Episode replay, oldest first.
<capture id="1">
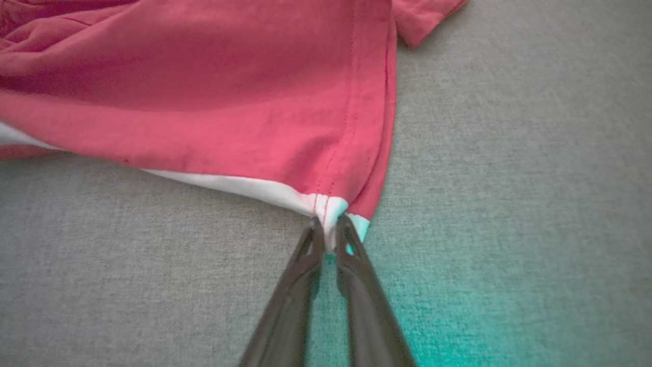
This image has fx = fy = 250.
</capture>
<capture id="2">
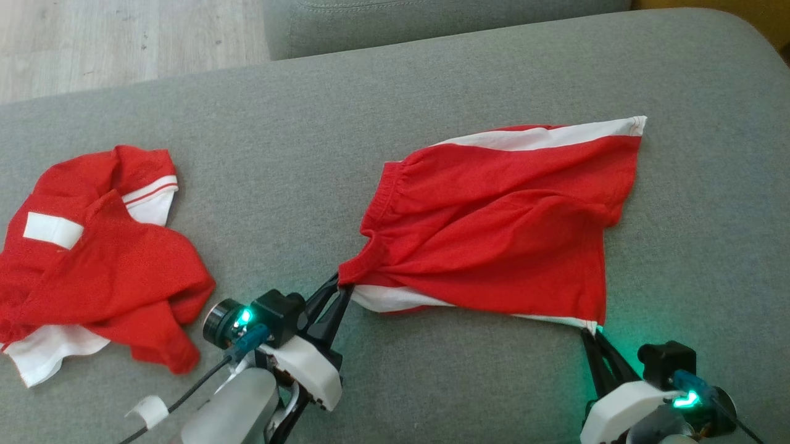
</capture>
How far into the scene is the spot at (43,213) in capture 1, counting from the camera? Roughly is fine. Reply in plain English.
Roughly 0.12m.

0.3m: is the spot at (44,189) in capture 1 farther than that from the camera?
no

